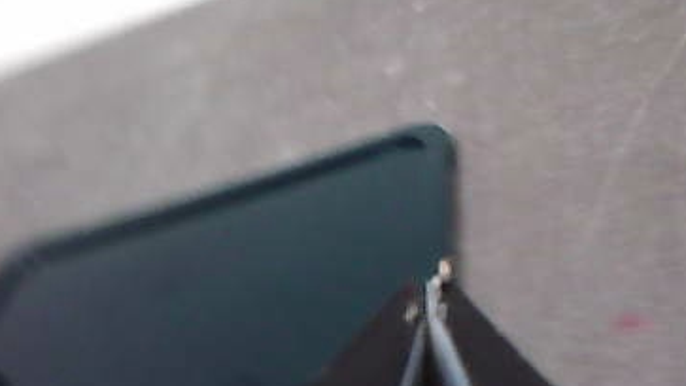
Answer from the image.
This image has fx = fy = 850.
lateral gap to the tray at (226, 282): left: 0.091 m
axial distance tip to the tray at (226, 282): 0.229 m
